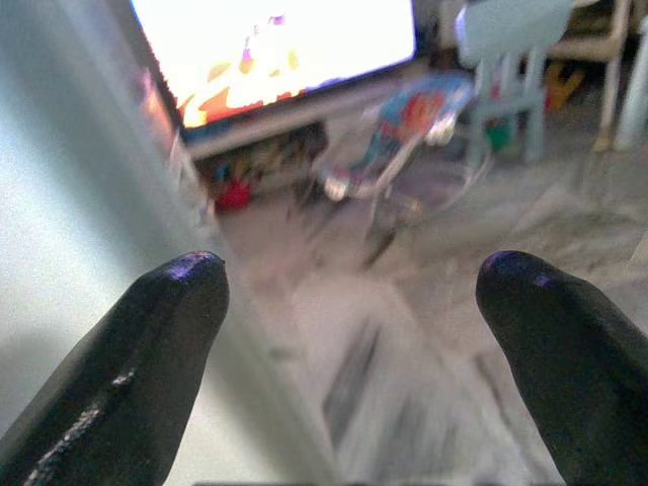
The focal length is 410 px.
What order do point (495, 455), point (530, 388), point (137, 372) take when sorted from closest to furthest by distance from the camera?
point (137, 372) < point (530, 388) < point (495, 455)

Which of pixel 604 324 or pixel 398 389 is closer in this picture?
pixel 604 324

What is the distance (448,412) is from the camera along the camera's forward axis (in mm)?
900

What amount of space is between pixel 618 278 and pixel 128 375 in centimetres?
127.4

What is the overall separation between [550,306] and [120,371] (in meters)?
0.074

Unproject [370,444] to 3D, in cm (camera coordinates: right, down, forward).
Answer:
(9.2, 43.6, 88.5)

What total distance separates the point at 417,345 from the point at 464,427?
227 mm

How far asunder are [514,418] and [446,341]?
233 millimetres

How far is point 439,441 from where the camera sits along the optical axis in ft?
2.821

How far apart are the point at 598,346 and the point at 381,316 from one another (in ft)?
3.646

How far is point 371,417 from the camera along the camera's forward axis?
0.930 meters

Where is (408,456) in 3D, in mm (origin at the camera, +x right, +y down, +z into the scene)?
(169, 444, 853)

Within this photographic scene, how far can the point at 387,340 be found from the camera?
1083 mm

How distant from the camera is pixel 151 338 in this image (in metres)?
0.068

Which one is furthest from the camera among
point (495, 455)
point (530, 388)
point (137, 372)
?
point (495, 455)

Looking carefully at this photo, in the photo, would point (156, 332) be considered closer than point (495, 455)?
Yes

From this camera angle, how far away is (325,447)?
0.904 metres

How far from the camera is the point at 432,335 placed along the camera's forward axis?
1.062 meters

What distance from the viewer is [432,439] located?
2.841 ft

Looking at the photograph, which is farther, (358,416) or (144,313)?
(358,416)

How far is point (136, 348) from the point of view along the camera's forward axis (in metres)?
0.065

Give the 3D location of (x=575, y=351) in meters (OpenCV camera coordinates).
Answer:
(0.042, 0.019, 0.070)

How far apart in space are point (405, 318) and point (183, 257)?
42.88 inches
